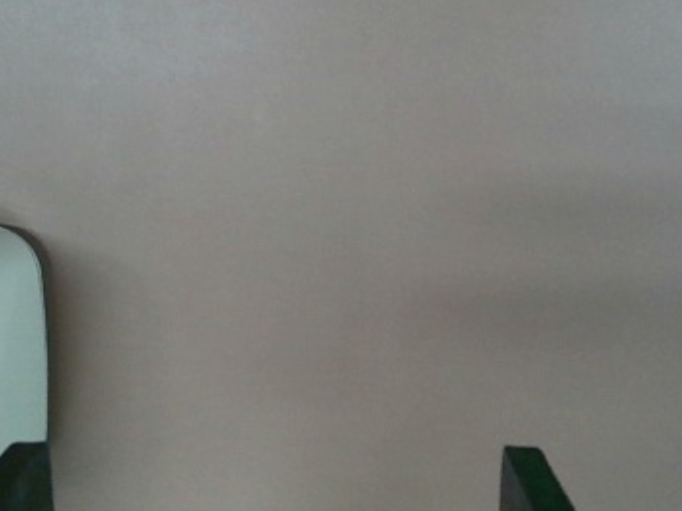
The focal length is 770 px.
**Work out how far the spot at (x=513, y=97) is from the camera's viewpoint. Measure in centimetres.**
62.1

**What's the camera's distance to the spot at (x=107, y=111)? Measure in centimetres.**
62.6

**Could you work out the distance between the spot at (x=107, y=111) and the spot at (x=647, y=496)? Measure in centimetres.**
57.5

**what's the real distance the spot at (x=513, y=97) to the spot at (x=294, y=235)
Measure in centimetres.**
21.4

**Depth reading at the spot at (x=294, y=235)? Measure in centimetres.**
64.6

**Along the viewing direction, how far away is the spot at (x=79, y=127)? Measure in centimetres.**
62.9

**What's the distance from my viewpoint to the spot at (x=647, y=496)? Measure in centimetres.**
69.2

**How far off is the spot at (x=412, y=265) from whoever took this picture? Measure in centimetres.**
65.0

